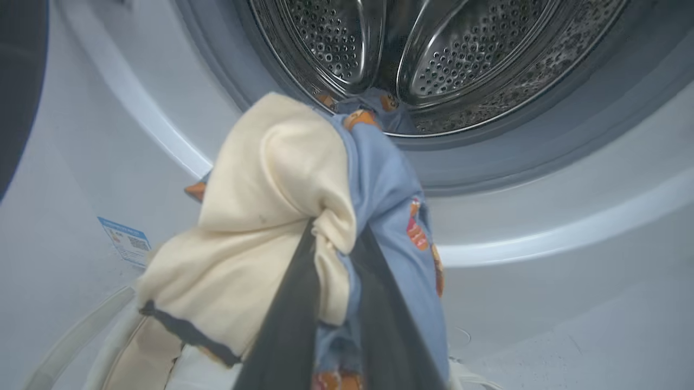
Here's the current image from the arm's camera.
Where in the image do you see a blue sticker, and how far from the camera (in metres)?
(126, 238), 0.32 metres
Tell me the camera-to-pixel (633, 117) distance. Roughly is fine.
0.16 metres
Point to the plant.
I can't spot any plant.
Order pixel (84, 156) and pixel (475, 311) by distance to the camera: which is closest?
pixel (84, 156)
